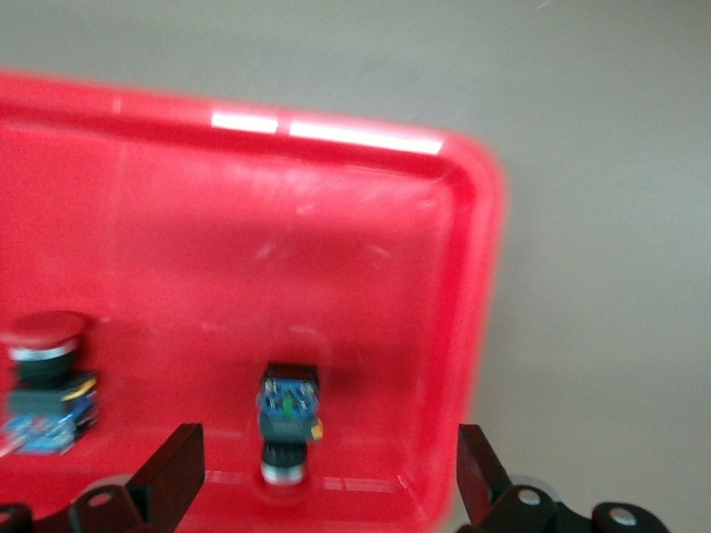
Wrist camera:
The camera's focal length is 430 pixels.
1. Which is the more distant of the surface at (181, 328) and the surface at (510, 508)? Return JSON.
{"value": "surface at (181, 328)"}
2. Which is the more distant of the surface at (667, 392) and the surface at (120, 309)? Return JSON.
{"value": "surface at (667, 392)"}
3. Give an estimate of the distance between the surface at (210, 193) and the surface at (217, 400). [centimeters] Return JSON.
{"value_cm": 13.6}
